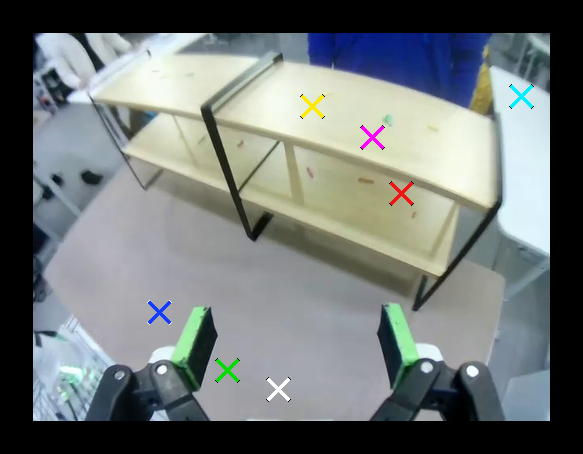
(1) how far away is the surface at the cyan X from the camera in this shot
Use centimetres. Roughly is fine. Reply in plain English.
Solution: In camera coordinates, the surface at the cyan X has a depth of 93 cm.
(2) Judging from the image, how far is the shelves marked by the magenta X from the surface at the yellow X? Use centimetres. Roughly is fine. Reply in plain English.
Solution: The surface at the yellow X lies at a distance from the shelves marked by the magenta X of about 10 cm.
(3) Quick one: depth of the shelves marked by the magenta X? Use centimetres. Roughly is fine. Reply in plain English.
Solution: Looking through the camera, the shelves marked by the magenta X is about 34 cm away.
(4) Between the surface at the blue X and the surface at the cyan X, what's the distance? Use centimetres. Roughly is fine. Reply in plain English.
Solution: Measured point to point, the surface at the blue X and the surface at the cyan X are 161 cm apart.
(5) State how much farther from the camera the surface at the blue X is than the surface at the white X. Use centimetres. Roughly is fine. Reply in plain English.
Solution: With the surface at the white X set to zero depth, the surface at the blue X sits at 10 cm.
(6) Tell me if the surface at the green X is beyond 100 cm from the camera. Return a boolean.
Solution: False
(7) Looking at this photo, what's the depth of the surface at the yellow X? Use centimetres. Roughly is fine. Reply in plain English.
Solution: From the lens, the surface at the yellow X is about 39 cm away.
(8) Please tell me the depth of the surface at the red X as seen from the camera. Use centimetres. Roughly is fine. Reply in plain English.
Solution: The photo places the surface at the red X at a depth of 52 cm.
